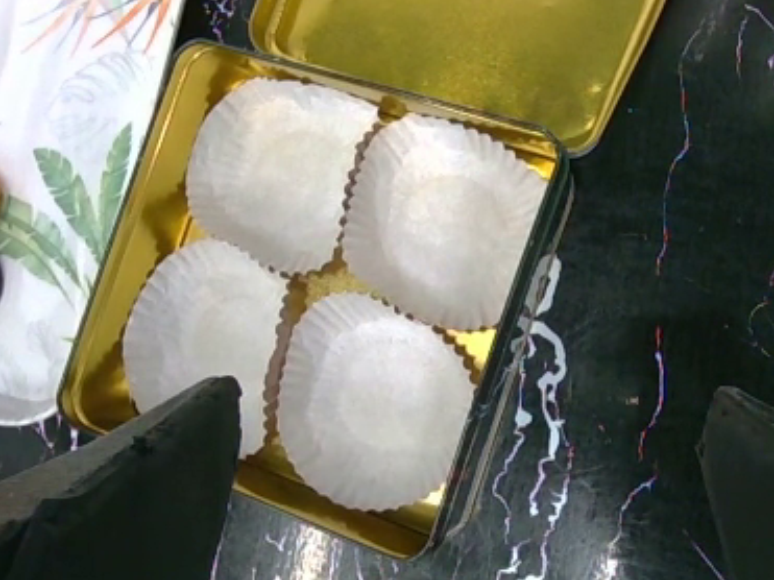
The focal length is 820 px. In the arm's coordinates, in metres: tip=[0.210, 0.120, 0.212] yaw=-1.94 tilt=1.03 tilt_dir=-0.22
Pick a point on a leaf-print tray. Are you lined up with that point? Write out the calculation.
Leaf-print tray: at (61, 1)
Spot straight below the gripper: (581, 407)
Offset right in the picture ≈ -0.253 m
Offset up in the picture ≈ 0.205 m
Picture right, in the arm's axes = (cos(yaw), sin(yaw)) = (cos(-1.94), sin(-1.94)) = (-0.361, -0.933)
Picture up, in the arm's axes = (-sin(yaw), cos(yaw)) = (0.933, -0.361)
Move = offset right × picture right + offset up × picture up = -0.253 × (-0.361, -0.933) + 0.205 × (0.933, -0.361) = (0.283, 0.162) m
New position = tip + move = (0.210, 0.120) + (0.283, 0.162) = (0.493, 0.282) m
Length of the move = √(0.283² + 0.162²) = 0.326 m
Lined up (within 0.02 m)? 0.326 ≥ 0.02, so no
